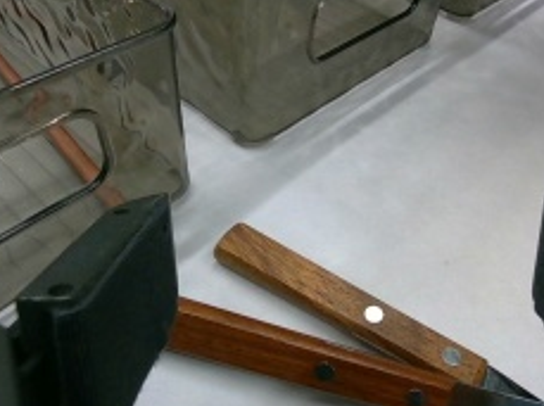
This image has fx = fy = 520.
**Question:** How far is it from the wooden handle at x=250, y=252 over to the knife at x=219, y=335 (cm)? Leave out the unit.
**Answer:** 3.4

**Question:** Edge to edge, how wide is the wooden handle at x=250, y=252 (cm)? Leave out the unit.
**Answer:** 1.3

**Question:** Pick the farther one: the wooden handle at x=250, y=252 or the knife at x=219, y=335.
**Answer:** wooden handle

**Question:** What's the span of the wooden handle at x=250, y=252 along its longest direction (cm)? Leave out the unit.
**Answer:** 9.7

